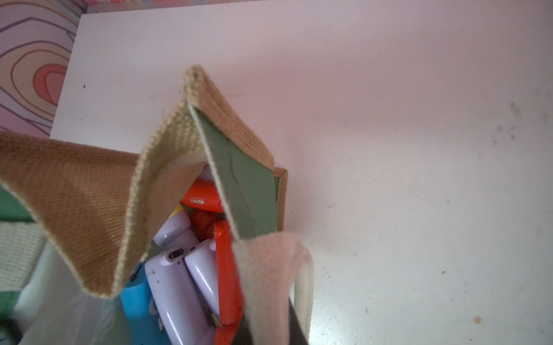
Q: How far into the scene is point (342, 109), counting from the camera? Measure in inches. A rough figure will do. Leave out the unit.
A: 11
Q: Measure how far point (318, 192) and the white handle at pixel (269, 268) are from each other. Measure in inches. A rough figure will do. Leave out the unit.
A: 9
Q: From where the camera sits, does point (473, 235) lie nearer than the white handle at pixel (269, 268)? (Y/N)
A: N
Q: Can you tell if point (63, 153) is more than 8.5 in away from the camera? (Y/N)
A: N
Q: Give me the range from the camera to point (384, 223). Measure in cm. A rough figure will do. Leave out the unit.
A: 25
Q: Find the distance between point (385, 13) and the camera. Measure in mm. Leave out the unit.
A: 287
